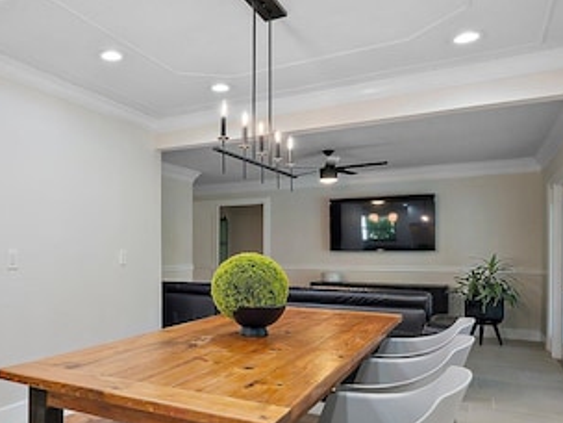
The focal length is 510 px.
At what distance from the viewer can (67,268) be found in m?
3.59

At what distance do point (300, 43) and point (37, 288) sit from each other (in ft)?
7.81

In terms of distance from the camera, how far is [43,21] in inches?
105

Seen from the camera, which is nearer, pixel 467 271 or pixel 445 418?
pixel 445 418

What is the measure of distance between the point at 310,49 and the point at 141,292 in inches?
99.9

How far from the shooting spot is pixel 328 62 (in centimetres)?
361

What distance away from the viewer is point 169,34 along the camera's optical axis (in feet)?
9.84

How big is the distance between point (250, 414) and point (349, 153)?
5.79m

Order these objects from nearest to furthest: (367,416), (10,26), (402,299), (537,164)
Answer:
(367,416) < (10,26) < (402,299) < (537,164)

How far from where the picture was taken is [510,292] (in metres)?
7.38

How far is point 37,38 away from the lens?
2858 mm

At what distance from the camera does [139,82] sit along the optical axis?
147 inches

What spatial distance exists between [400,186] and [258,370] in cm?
695

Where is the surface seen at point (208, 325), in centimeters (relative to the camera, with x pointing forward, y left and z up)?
(264, 40, -61)

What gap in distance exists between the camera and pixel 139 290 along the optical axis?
14.7 ft

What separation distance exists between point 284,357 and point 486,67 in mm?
2696

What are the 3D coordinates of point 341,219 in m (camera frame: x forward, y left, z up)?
(8.49, -0.86, -0.16)

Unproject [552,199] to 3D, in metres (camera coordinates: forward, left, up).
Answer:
(6.80, -3.04, 0.10)

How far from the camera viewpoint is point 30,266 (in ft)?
10.7

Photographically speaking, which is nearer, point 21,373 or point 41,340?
point 21,373

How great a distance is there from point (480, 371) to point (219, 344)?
13.0 feet

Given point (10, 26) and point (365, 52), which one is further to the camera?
point (365, 52)

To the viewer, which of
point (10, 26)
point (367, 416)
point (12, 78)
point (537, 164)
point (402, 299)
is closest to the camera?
point (367, 416)
